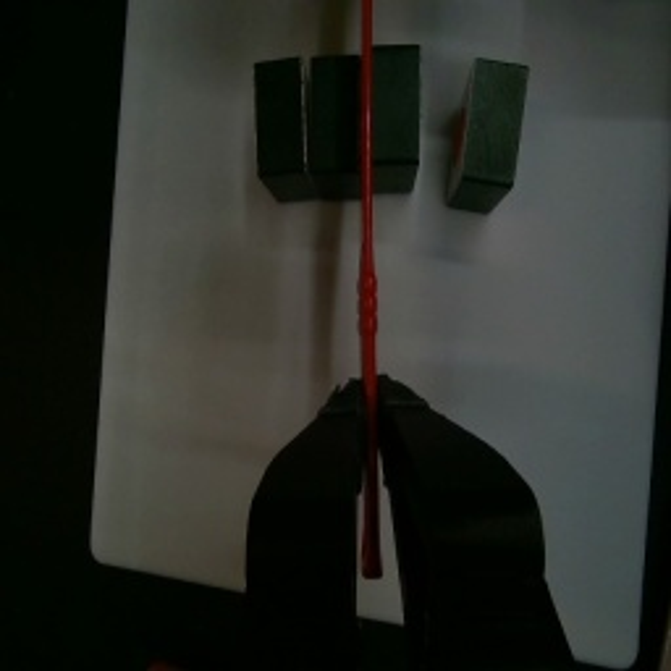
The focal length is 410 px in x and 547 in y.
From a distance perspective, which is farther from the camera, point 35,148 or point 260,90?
point 35,148

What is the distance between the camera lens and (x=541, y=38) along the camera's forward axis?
0.193m

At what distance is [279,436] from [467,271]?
4.31 inches

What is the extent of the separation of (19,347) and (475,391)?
238 millimetres

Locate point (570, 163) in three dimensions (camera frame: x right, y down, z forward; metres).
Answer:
(0.109, -0.061, 0.192)

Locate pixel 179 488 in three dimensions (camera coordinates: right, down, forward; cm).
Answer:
(-8.1, 5.8, 20.8)

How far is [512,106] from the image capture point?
158 mm

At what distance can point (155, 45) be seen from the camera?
21.0 centimetres

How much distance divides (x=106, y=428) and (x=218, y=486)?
0.064 meters

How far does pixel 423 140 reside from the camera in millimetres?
197

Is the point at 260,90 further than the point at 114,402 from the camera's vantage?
No

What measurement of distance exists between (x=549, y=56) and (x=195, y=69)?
17.4 cm

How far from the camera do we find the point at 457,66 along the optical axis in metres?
0.196

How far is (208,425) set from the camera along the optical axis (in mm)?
206

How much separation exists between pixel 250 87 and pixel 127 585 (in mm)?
202

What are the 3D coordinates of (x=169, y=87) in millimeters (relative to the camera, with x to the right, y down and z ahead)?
(-87, -96, 209)

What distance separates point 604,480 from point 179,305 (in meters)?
0.215

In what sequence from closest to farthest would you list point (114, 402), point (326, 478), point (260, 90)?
point (326, 478) → point (260, 90) → point (114, 402)

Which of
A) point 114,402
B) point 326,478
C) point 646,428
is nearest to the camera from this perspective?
point 326,478

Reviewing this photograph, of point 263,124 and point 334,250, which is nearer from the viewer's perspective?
point 263,124

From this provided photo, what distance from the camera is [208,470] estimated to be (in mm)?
206

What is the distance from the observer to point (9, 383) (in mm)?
218

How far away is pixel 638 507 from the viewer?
188 mm
